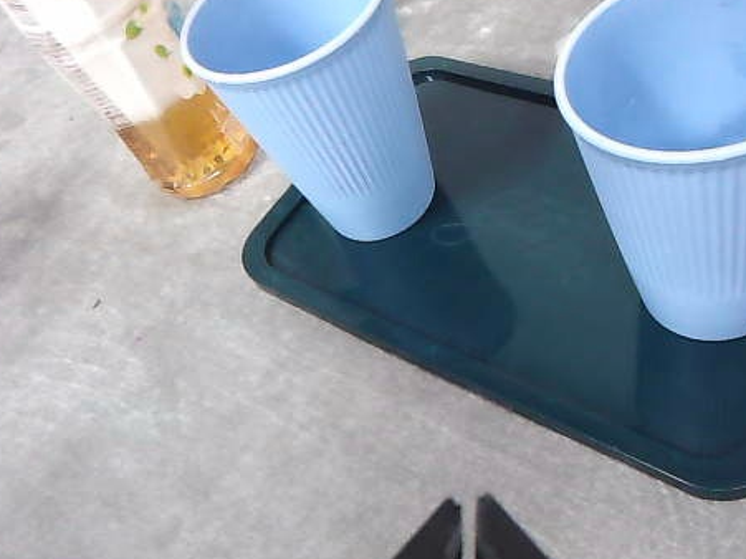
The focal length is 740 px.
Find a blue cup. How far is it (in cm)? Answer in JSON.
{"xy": [291, 35], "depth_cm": 32.0}
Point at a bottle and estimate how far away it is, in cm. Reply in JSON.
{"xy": [85, 5], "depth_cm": 31.3}
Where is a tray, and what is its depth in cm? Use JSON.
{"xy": [505, 295], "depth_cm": 31.7}
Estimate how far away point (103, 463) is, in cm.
33.4
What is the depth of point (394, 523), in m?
0.280
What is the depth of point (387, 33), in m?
0.279
